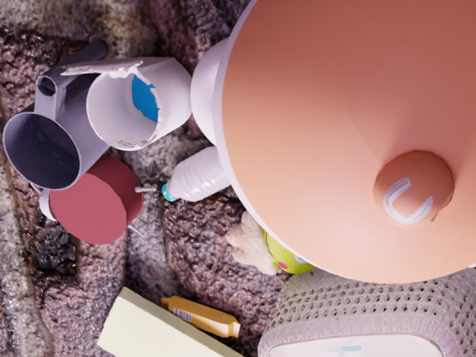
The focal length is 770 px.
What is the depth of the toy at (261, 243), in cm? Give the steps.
Edge pixels: (243, 212), (312, 270)
Physical span ≈ 9.4 cm
Span in pixels = √((312 − 243)² + (270 − 212)²) = 90 px
Distance from the camera = focal length × physical span ÷ span in pixels = 770 × 9.4 ÷ 90 = 80.4 cm
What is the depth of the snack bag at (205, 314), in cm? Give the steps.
Edge pixels: (161, 301), (239, 331)
Physical span ≈ 9.9 cm
Span in pixels = √((239 − 161)² + (331 − 301)²) = 84 px
Distance from the camera = focal length × physical span ÷ span in pixels = 770 × 9.9 ÷ 84 = 90.8 cm
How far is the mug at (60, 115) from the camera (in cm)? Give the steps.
Edge pixels: (107, 47), (6, 155)
Physical span ≈ 14.6 cm
Span in pixels = √((107 − 6)² + (155 − 47)²) = 148 px
Distance from the camera = focal length × physical span ÷ span in pixels = 770 × 14.6 ÷ 148 = 76.0 cm
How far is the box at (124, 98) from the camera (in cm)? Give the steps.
Edge pixels: (61, 75), (190, 75)
Physical span ≈ 11.6 cm
Span in pixels = 190 − 61 = 129 px
Distance from the camera = focal length × physical span ÷ span in pixels = 770 × 11.6 ÷ 129 = 69.2 cm
